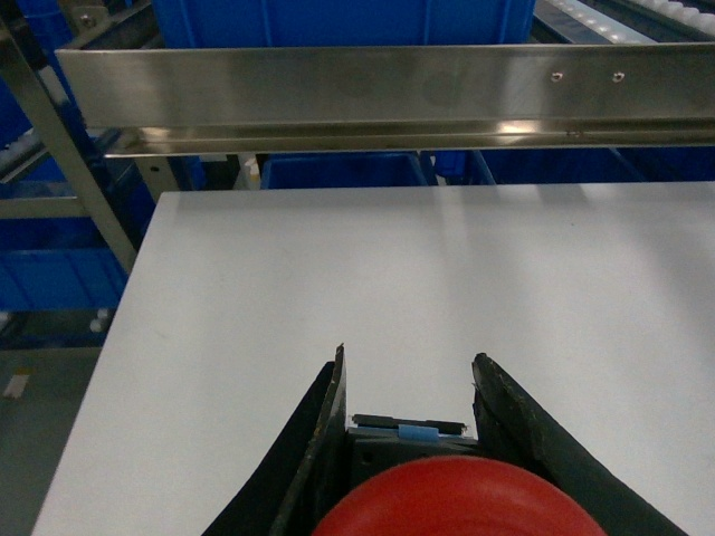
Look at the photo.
Find the depth of the spot at (301, 327). (in centimeters)
Answer: Judging by eye, the spot at (301, 327) is 40.4 cm from the camera.
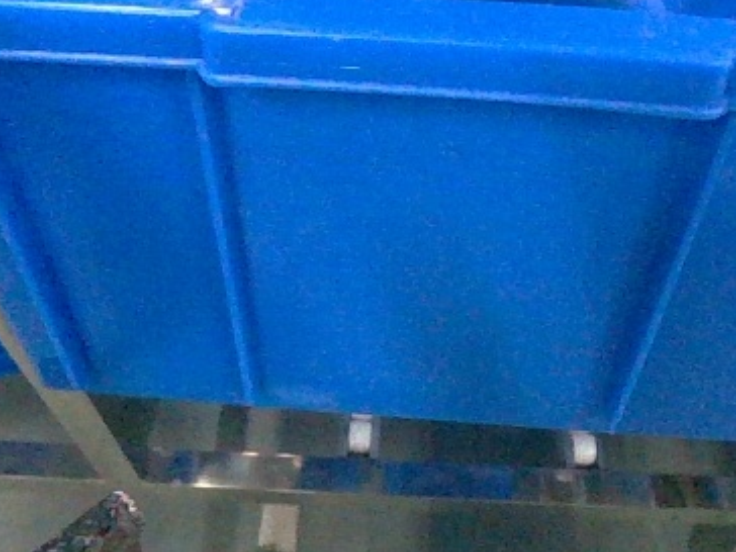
Find the depth of the spot at (724, 320). (in centimeters)
Answer: Judging by eye, the spot at (724, 320) is 25.4 cm from the camera.
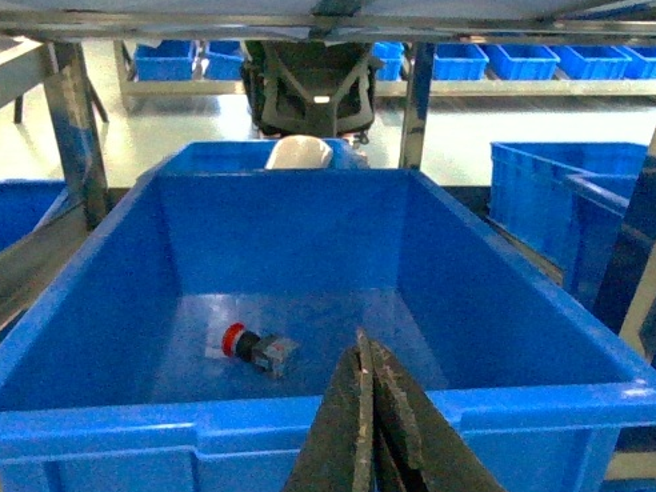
Find the depth of the spot at (246, 434). (in centimeters)
Answer: Judging by eye, the spot at (246, 434) is 23.3 cm from the camera.
